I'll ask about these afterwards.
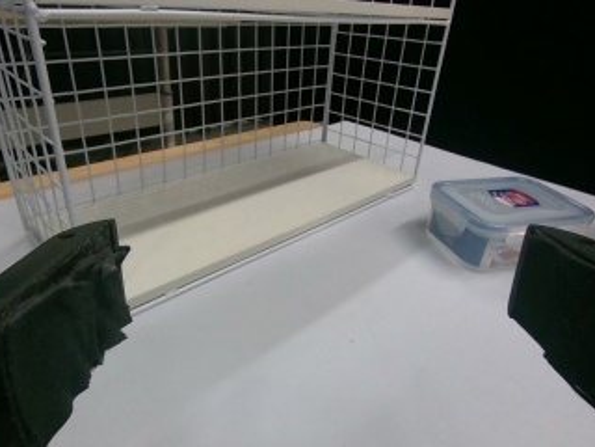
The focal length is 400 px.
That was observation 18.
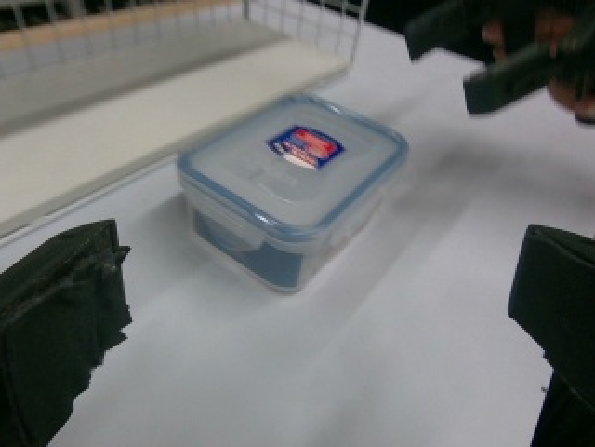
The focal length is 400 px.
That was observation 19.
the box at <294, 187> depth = 20 cm
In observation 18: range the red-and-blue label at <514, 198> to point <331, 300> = 20 cm
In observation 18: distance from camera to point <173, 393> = 22 cm
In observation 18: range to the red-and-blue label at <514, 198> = 38 cm
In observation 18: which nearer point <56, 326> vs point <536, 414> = point <56, 326>
